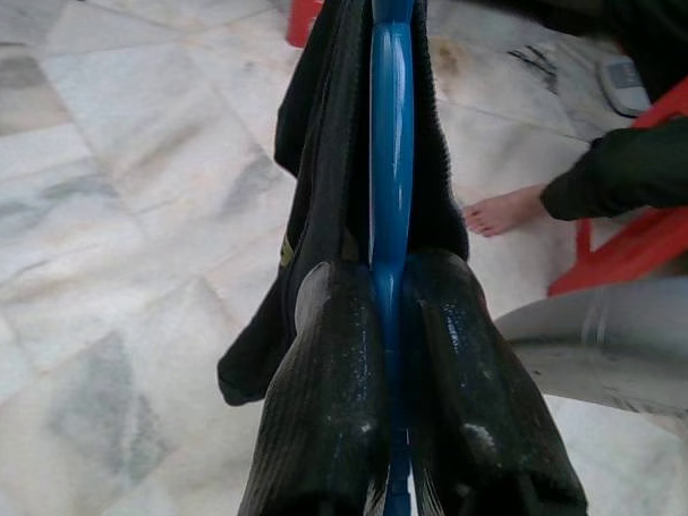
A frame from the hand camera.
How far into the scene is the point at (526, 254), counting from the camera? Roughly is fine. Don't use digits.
one thousand thirty-one millimetres

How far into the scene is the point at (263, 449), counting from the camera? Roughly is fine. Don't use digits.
sixty-one millimetres

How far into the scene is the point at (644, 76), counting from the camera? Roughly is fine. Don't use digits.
eight hundred ninety-two millimetres

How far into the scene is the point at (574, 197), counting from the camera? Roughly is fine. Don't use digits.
eight hundred one millimetres

